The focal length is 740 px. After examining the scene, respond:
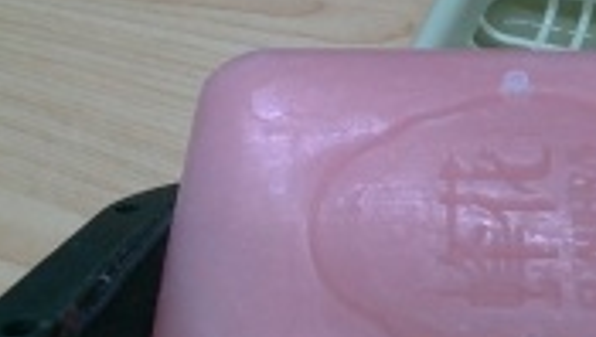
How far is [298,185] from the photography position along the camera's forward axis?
7.9 cm

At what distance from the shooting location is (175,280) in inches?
3.13

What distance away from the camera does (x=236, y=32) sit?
0.832ft

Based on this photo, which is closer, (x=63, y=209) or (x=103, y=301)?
(x=103, y=301)

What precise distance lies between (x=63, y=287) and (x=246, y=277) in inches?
0.66

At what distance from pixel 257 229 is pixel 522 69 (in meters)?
0.034

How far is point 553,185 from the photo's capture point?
7.2 cm

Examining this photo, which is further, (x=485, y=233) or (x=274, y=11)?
(x=274, y=11)

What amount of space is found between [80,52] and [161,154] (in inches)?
2.27

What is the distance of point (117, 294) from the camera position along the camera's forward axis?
0.075 m

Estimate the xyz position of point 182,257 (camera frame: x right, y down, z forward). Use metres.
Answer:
(-0.011, 0.009, 0.080)

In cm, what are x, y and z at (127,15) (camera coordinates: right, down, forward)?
(-5.6, -5.2, 27.1)

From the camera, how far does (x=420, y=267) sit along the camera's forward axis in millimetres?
72

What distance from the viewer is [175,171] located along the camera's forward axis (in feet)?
0.745

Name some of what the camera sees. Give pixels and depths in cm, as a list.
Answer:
- pink soap bar (526, 284): 6.8 cm

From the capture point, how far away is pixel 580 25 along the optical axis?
0.647 feet
